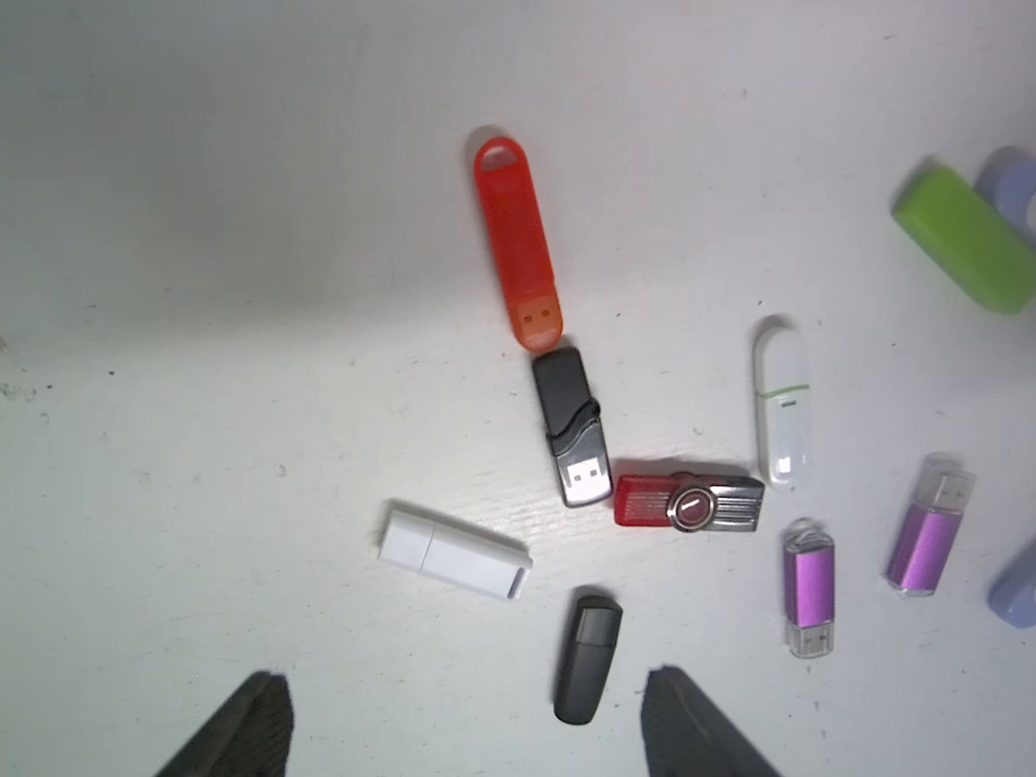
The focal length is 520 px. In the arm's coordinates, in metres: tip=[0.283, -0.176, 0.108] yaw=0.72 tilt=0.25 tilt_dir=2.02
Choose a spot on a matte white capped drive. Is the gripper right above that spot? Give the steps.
Matte white capped drive: at (451, 553)
Spot straight below the gripper: (456, 481)
Gap right in the image: about -0.003 m
Gap up in the image: about -0.024 m
Image right, in the arm's axes = (cos(yaw), sin(yaw)) = (cos(0.72), sin(0.72)) = (0.752, 0.659)
Image up, in the arm's axes = (-sin(yaw), cos(yaw)) = (-0.659, 0.752)
Move = gap right * image right + gap up * image up = -0.003 * (0.752, 0.659) + (-0.024) * (-0.659, 0.752) = (0.014, -0.020) m
New position = tip + move = (0.283, -0.176) + (0.014, -0.020) = (0.297, -0.196) m
Length of the move = sqrt(0.014^2 + (-0.020)^2) = 0.024 m
Lined up (within 0.02 m)? 0.024 >= 0.02, so no
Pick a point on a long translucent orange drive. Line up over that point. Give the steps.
Long translucent orange drive: at (515, 238)
Spot straight below the gripper: (456, 481)
Gap right in the image: about 0.020 m
Gap up in the image: about 0.079 m
Image right, in the arm's axes = (cos(yaw), sin(yaw)) = (cos(0.72), sin(0.72)) = (0.752, 0.659)
Image up, in the arm's axes = (-sin(yaw), cos(yaw)) = (-0.659, 0.752)
Move = gap right * image right + gap up * image up = 0.020 * (0.752, 0.659) + 0.079 * (-0.659, 0.752) = (-0.037, 0.073) m
New position = tip + move = (0.283, -0.176) + (-0.037, 0.073) = (0.246, -0.103) m
Length of the move = sqrt((-0.037)^2 + 0.073^2) = 0.082 m
Lined up already (within 0.02 m)? 0.082 >= 0.02, so no
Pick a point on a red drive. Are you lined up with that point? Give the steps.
Red drive: at (690, 502)
Spot straight below the gripper: (456, 481)
Gap right in the image: about 0.085 m
Gap up in the image: about -0.006 m
Image right, in the arm's axes = (cos(yaw), sin(yaw)) = (cos(0.72), sin(0.72)) = (0.752, 0.659)
Image up, in the arm's axes = (-sin(yaw), cos(yaw)) = (-0.659, 0.752)
Move = gap right * image right + gap up * image up = 0.085 * (0.752, 0.659) + (-0.006) * (-0.659, 0.752) = (0.068, 0.052) m
New position = tip + move = (0.283, -0.176) + (0.068, 0.052) = (0.351, -0.124) m
Length of the move = sqrt(0.068^2 + 0.052^2) = 0.086 m
Lined up (within 0.02 m)? 0.086 >= 0.02, so no
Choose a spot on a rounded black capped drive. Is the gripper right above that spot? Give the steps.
Rounded black capped drive: at (588, 655)
Spot straight below the gripper: (456, 481)
Gap right in the image: about 0.051 m
Gap up in the image: about -0.068 m
Image right, in the arm's axes = (cos(yaw), sin(yaw)) = (cos(0.72), sin(0.72)) = (0.752, 0.659)
Image up, in the arm's axes = (-sin(yaw), cos(yaw)) = (-0.659, 0.752)
Move = gap right * image right + gap up * image up = 0.051 * (0.752, 0.659) + (-0.068) * (-0.659, 0.752) = (0.083, -0.018) m
New position = tip + move = (0.283, -0.176) + (0.083, -0.018) = (0.366, -0.194) m
Length of the move = sqrt(0.083^2 + (-0.018)^2) = 0.085 m
Lined up (within 0.02 m)? 0.085 >= 0.02, so no
